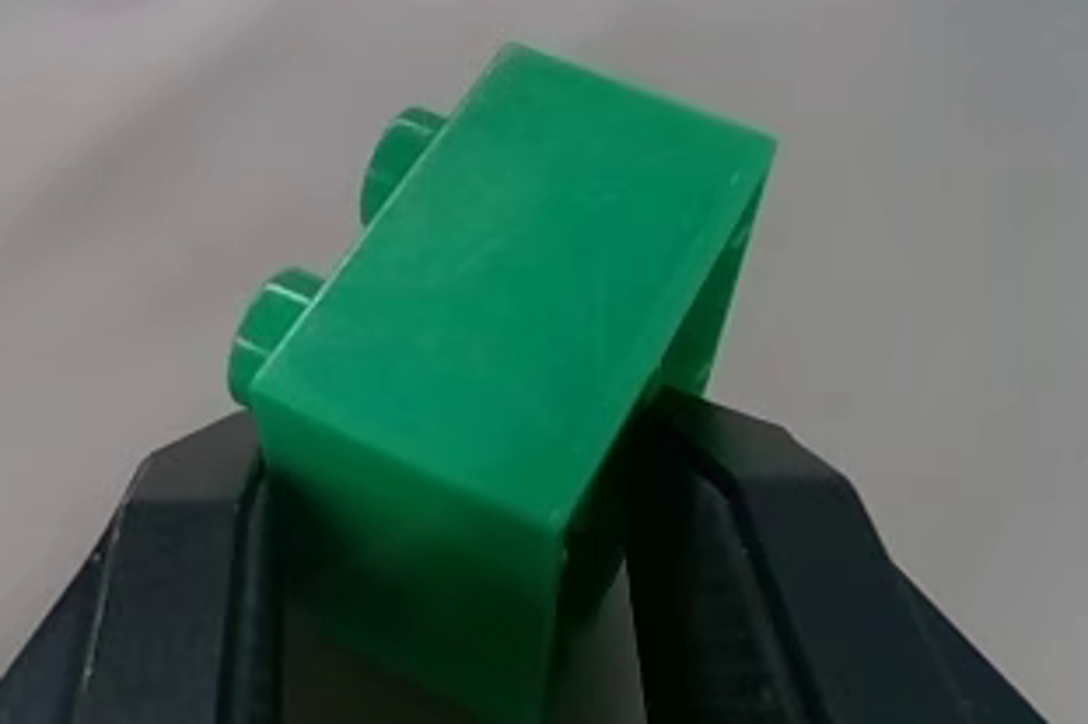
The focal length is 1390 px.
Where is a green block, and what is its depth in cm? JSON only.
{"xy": [509, 358], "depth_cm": 8.1}
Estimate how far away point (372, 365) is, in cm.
8.1
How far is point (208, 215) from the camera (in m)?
0.12
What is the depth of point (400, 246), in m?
0.09
